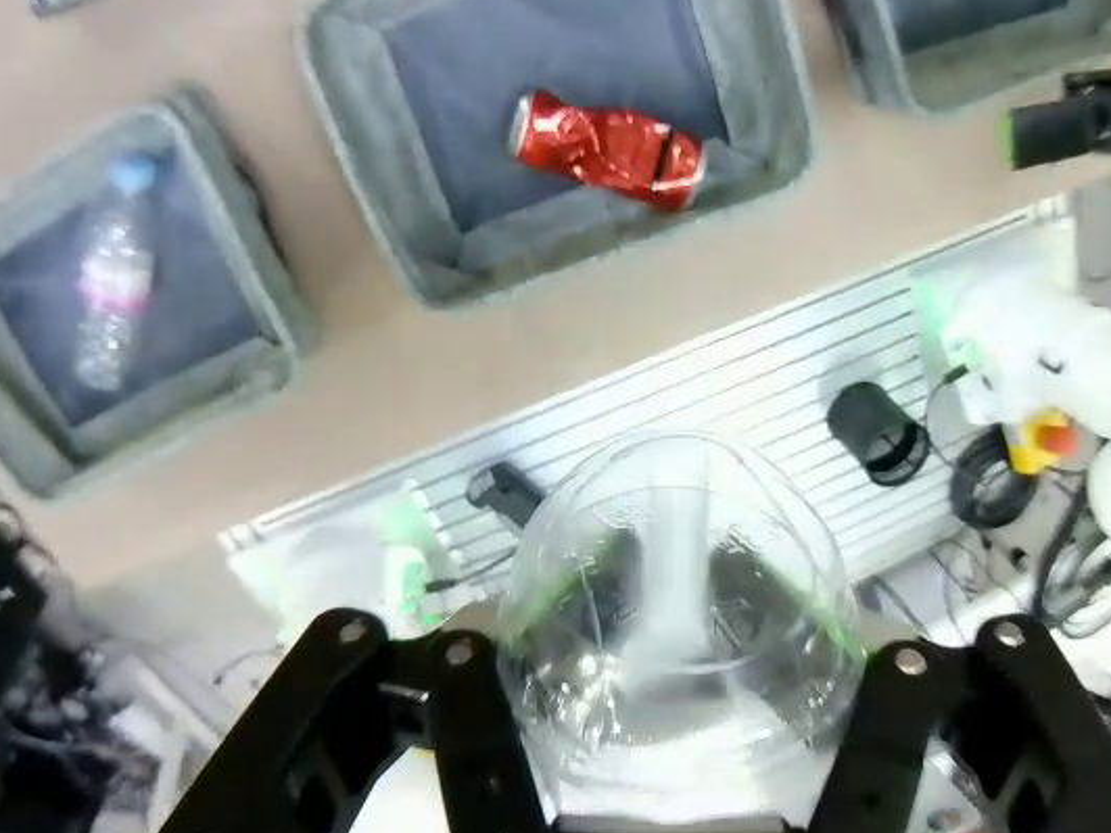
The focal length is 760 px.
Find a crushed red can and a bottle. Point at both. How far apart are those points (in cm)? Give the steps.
Crushed red can: at (629, 153), depth ≈ 47.9 cm
Bottle: at (113, 268), depth ≈ 46.1 cm
Gap across the image ≈ 37.6 cm
Depth gap = 47.9 - 46.1 = 1.8 cm
Straight-line distance = √(gap across the image² + depth gap²) = √(37.6² + 1.8²) = 37.6 cm
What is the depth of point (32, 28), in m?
0.380
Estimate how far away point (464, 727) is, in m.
0.097
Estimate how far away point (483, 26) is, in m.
0.489
